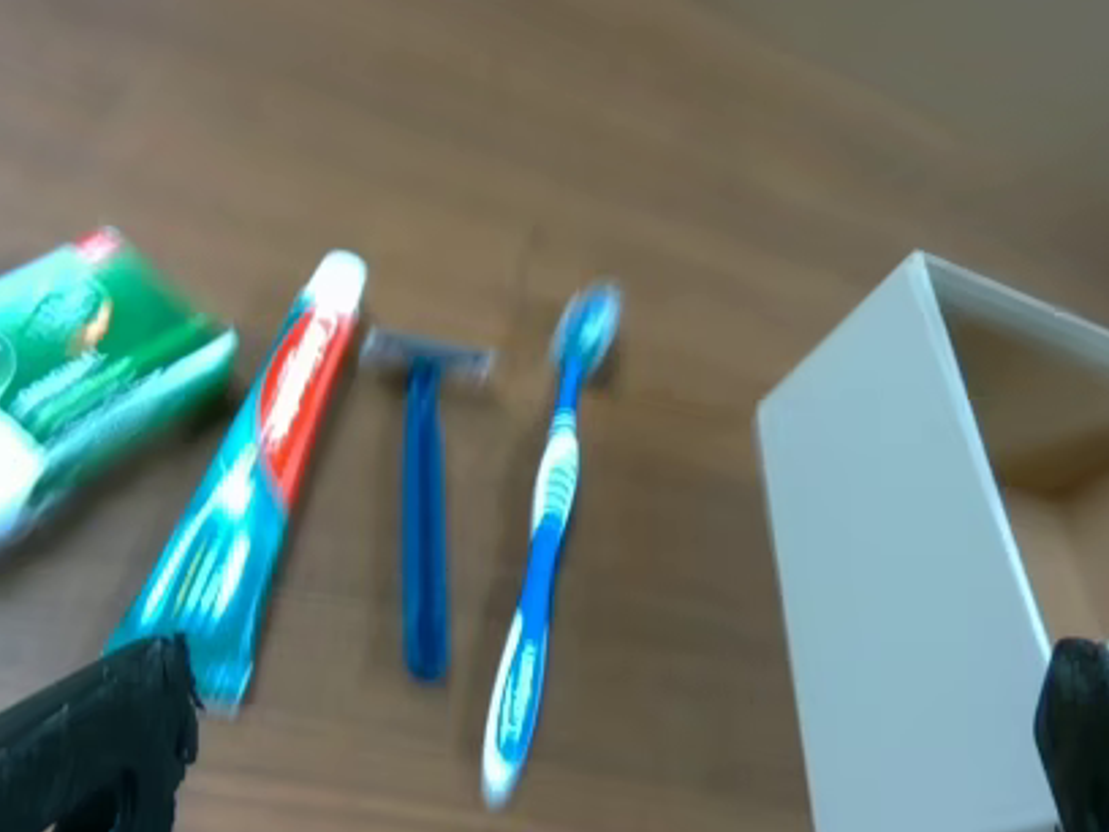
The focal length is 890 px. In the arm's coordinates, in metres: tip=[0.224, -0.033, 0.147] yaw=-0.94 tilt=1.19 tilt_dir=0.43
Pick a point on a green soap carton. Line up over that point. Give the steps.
Green soap carton: pixel (6, 392)
Spot straight below the gripper: below the image
Gap right in the image: about -0.102 m
Gap up in the image: about 0.097 m
Image right, in the arm's axes = (cos(yaw), sin(yaw)) = (cos(-0.94), sin(-0.94)) = (0.590, -0.808)
Image up, in the arm's axes = (-sin(yaw), cos(yaw)) = (0.808, 0.590)
Move = gap right * image right + gap up * image up = -0.102 * (0.590, -0.808) + 0.097 * (0.808, 0.590) = (0.018, 0.140) m
Goal = tip + move = (0.224, -0.033) + (0.018, 0.140) = (0.242, 0.107) m
Distance to move = sqrt(0.018^2 + 0.140^2) = 0.141 m
Lined up to begin with (within 0.02 m)? 0.141 >= 0.02, so no
